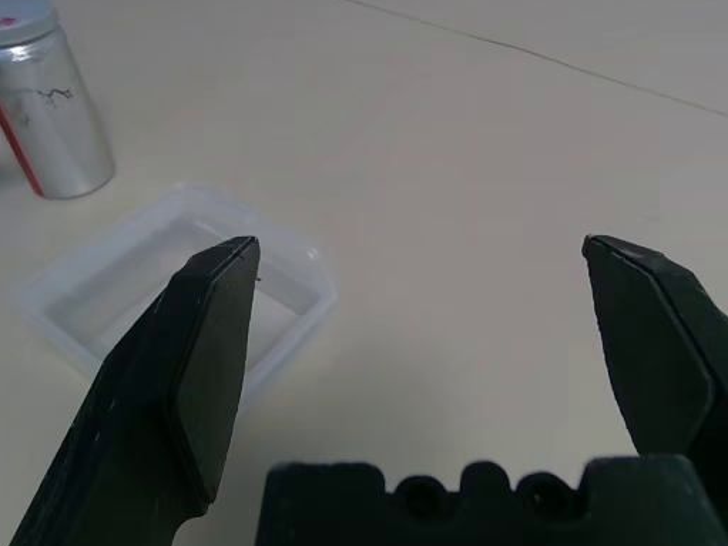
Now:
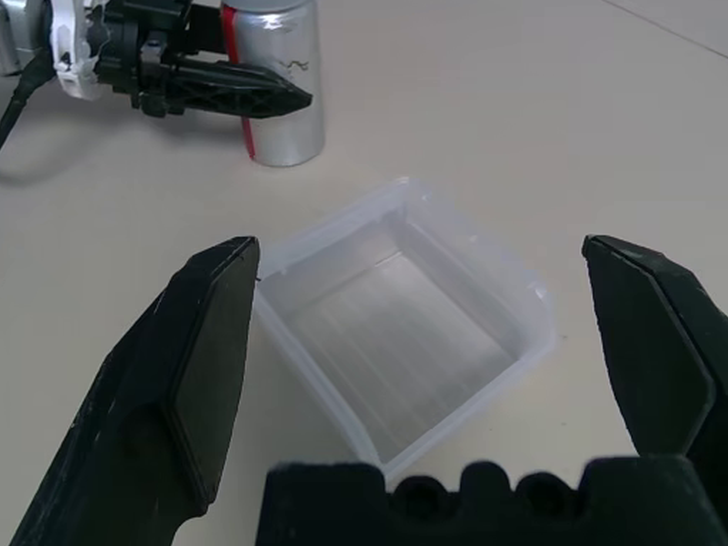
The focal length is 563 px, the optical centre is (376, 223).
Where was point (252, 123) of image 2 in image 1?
[28, 158]
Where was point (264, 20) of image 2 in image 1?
[9, 53]
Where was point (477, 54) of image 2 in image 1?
[258, 67]
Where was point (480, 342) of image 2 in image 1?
[277, 313]
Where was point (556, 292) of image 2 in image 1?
[341, 256]
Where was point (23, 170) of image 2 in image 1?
out of view
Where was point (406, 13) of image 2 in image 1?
[187, 39]
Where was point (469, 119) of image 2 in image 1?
[253, 124]
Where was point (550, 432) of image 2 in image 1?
[344, 373]
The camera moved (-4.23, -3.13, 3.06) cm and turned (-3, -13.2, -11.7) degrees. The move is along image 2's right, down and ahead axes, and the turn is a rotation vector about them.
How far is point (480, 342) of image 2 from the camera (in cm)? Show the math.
Same point in image 1: (277, 313)
Lens distortion: small
Corrected for the turn = (277, 313) rotated by (3, 13.2, 11.7) degrees = (394, 273)
Parallax in x = 394 - 480 = -86 px
Pixels from centre = 394 - 376 = 18 px
Depth = (focal length * move right - pixels from centre * move ahead) / parallax = (563 * (-4.23) - 18 * 3.06) / (-86) = (-2381.49 - 55.08) / (-86) = -2436.57 / (-86) = 28.3 cm
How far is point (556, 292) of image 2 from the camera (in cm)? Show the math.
Same point in image 1: (341, 256)
Lens distortion: small
Corrected for the turn = (341, 256) rotated by (3, 13.2, 11.7) degrees = (468, 232)
Parallax in x = 468 - 556 = -88 px
Pixels from centre = 468 - 376 = 92 px
Depth = (focal length * move right - pixels from centre * move ahead) / parallax = (563 * (-4.23) - 92 * 3.06) / (-88) = (-2381.49 - 281.52) / (-88) = -2663.01 / (-88) = 30.3 cm
